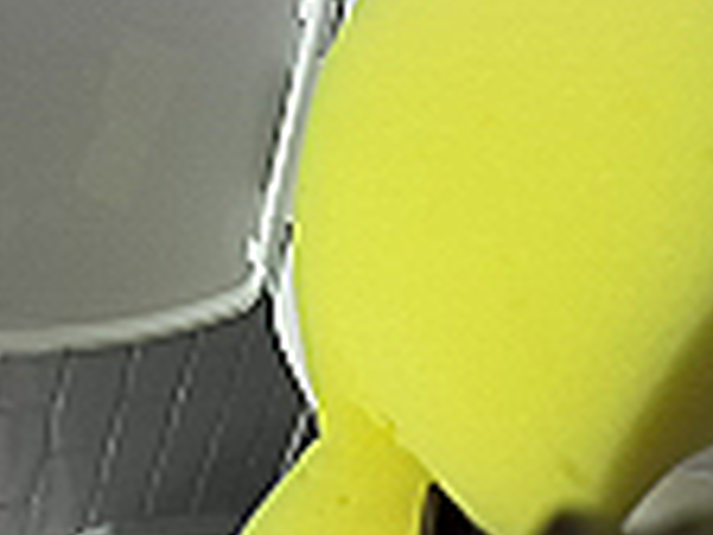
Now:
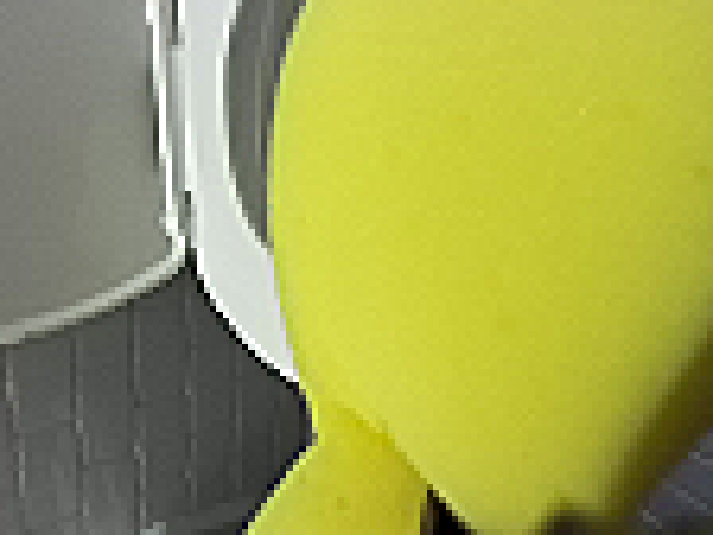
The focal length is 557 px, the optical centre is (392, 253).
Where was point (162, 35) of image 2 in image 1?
[316, 35]
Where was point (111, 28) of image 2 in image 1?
[258, 15]
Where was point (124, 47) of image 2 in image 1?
[266, 40]
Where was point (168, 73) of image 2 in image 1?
[308, 84]
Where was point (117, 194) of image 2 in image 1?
[209, 204]
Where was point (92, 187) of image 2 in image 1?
[184, 191]
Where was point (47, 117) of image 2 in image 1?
[158, 99]
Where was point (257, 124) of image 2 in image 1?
hidden
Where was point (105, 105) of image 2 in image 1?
[226, 100]
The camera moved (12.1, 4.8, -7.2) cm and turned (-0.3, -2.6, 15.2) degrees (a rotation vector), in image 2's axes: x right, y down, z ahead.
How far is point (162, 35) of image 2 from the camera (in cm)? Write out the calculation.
In image 1: (316, 35)
Lens distortion: small
With the camera's turn undone = (316, 35) rotated by (0.3, 2.6, -15.2) degrees = (287, 57)
Parallax in x = 287 - 162 = 125 px
Pixels from centre = 287 - 392 = -105 px
Depth = (focal length * move right - pixels from centre * move ahead) / parallax = (557 * 12.1 - (-105) * (-7.2)) / 125 = (6739.7 - 756) / 125 = 5983.7 / 125 = 47.9 cm
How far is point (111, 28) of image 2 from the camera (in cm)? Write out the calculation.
In image 1: (258, 15)
Lens distortion: small
With the camera's turn undone = (258, 15) rotated by (0.3, 2.6, -15.2) degrees = (227, 54)
Parallax in x = 227 - 111 = 116 px
Pixels from centre = 227 - 392 = -165 px
Depth = (focal length * move right - pixels from centre * move ahead) / parallax = (557 * 12.1 - (-165) * (-7.2)) / 116 = (6739.7 - 1188) / 116 = 5551.7 / 116 = 47.9 cm
